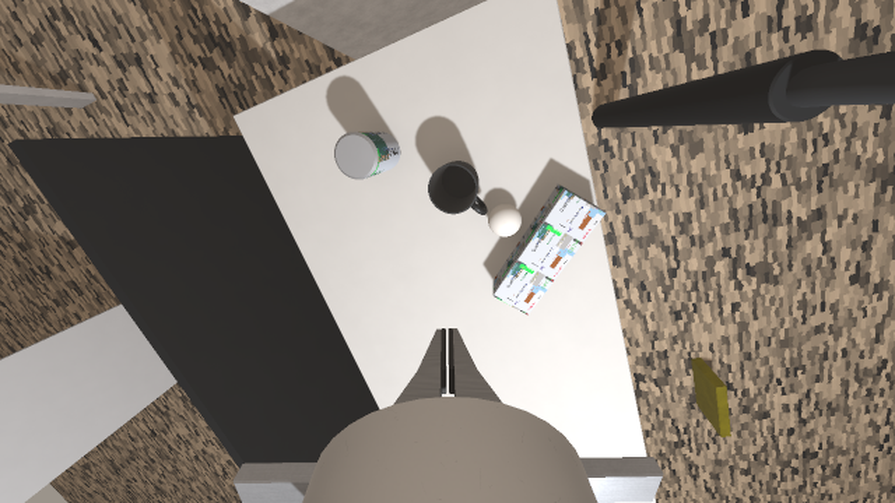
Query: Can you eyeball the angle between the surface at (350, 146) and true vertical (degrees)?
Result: Approximately 90°
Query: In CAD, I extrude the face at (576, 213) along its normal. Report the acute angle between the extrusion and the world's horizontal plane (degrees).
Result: Approximately 90°
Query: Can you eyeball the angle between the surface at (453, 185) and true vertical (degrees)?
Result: Approximately 89°
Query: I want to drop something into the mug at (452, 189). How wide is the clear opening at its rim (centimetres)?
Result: Approximately 7.0 cm
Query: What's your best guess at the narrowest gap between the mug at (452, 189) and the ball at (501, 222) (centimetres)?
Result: Approximately 1.0 cm
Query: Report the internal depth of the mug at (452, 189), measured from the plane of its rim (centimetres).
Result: Approximately 9.4 cm
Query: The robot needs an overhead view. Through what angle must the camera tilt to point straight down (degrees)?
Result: Approximately 22°
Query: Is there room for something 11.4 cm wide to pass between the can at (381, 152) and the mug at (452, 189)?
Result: No
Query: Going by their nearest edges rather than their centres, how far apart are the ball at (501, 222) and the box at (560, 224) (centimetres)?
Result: Approximately 2.0 cm
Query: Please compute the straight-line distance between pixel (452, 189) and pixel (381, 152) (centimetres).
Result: Approximately 15.2 cm
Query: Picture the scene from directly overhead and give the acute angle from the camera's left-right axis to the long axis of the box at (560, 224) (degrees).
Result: Approximately 62°
